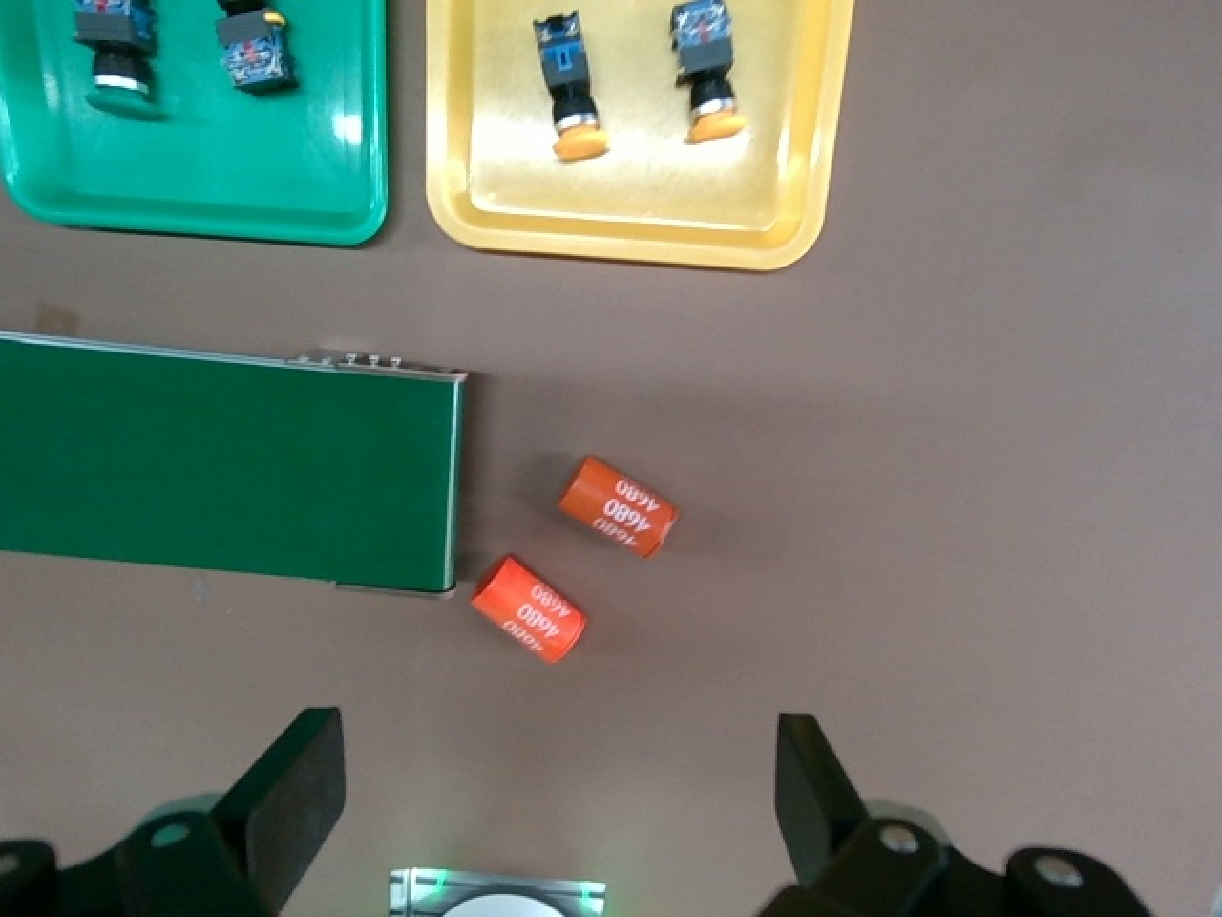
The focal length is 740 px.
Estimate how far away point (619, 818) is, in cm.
66.0
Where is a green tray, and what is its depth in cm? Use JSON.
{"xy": [287, 167], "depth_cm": 50.6}
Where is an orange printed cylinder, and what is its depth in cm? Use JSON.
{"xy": [604, 497], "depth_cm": 54.3}
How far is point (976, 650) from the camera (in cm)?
61.4
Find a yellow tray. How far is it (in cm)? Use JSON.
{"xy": [736, 201], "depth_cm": 51.6}
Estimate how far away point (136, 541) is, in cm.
50.5
